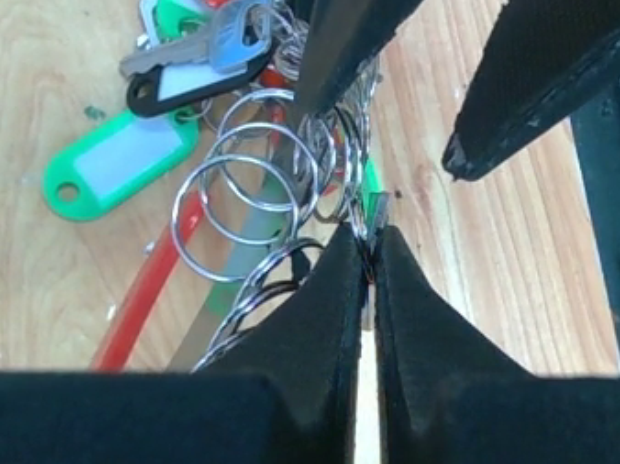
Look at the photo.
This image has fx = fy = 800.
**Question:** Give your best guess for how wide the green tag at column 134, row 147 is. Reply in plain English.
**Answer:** 0.02 meters, roughly.

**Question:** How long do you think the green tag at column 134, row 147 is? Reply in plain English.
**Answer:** Around 0.05 meters, longest side.

